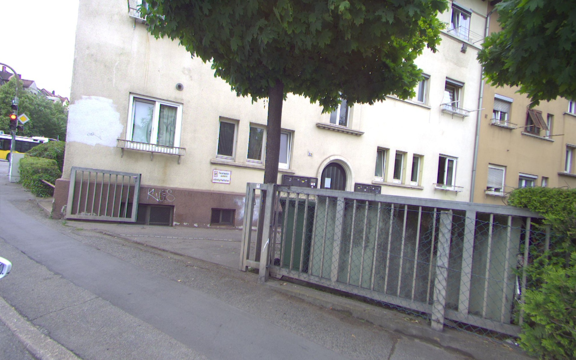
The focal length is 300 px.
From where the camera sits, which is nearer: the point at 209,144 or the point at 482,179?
the point at 209,144

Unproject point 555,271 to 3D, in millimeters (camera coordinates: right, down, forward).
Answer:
(2189, 657, 2437)

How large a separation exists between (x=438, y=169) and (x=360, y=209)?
31.2ft

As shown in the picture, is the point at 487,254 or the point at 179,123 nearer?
the point at 487,254

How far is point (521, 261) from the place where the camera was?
277cm

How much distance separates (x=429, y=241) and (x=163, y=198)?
621cm

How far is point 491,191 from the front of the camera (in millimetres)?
12802

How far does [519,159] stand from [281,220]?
14349 mm

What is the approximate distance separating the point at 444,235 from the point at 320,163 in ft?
21.7

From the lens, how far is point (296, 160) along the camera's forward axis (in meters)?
8.95

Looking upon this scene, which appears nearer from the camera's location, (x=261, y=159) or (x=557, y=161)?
(x=261, y=159)

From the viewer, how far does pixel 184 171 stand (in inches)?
298

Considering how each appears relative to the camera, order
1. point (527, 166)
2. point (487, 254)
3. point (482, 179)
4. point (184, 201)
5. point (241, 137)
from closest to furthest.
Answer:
point (487, 254) → point (184, 201) → point (241, 137) → point (482, 179) → point (527, 166)

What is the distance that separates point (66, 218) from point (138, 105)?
2.97 metres

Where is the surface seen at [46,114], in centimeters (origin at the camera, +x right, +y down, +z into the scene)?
(-4539, -1329, 5545)

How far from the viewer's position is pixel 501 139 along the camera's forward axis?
13002 millimetres

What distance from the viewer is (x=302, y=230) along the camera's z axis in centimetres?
395

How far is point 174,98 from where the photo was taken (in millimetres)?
7443

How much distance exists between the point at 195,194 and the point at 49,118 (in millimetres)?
66091

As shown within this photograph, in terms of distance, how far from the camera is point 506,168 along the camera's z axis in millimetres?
13287

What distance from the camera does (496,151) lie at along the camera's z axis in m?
12.9

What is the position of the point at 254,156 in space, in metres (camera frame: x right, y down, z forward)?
(-1.04, -0.91, 8.82)

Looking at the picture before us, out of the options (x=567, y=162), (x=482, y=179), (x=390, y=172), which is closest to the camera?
(x=390, y=172)
